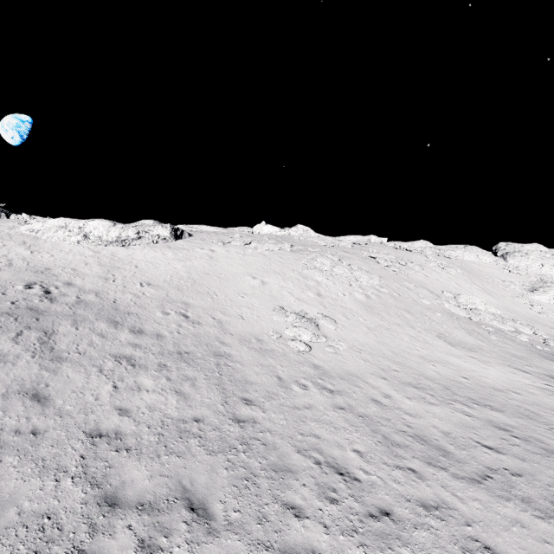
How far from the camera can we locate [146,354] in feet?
39.2

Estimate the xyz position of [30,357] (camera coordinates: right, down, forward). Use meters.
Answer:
(-8.88, 2.92, 9.98)

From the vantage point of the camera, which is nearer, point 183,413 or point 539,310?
point 183,413

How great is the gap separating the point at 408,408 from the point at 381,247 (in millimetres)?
35780

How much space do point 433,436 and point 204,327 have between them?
11439mm

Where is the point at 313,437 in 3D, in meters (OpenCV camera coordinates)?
(1.22, 5.32, 9.18)

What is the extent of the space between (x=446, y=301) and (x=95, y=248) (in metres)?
33.7

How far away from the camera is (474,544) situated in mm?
6547

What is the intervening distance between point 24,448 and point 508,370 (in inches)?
914

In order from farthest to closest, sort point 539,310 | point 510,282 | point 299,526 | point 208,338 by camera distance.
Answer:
point 510,282 → point 539,310 → point 208,338 → point 299,526

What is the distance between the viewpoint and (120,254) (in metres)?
25.2

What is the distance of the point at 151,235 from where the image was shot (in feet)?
95.6

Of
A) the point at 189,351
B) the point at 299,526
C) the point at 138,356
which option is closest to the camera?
the point at 299,526

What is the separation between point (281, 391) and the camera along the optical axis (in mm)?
11352

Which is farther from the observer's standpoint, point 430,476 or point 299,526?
point 430,476

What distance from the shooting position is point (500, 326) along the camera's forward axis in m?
24.9

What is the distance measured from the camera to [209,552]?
17.9 ft

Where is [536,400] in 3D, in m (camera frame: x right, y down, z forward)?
(13.39, 6.37, 14.30)

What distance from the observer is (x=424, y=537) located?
6.51 meters

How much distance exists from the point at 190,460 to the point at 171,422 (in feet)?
5.22

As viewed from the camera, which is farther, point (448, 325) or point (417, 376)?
point (448, 325)

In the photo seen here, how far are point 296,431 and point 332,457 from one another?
1.40 metres

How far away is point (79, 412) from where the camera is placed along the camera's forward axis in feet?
27.0
